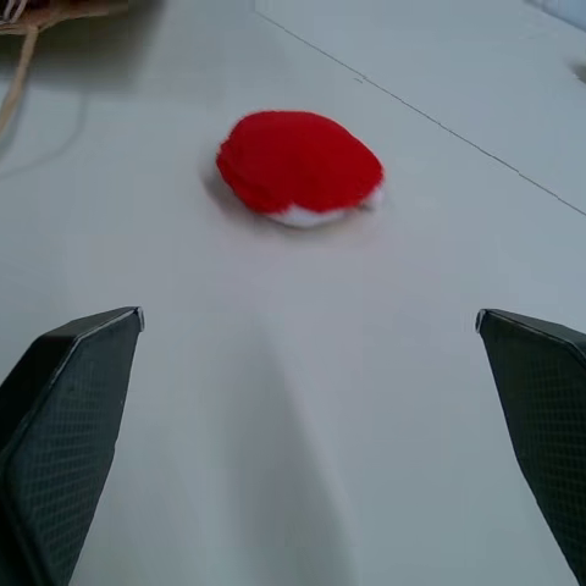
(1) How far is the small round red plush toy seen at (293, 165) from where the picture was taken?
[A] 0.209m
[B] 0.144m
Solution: [A]
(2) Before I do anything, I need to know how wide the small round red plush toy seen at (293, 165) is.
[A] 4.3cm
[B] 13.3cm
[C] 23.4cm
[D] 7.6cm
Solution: [D]
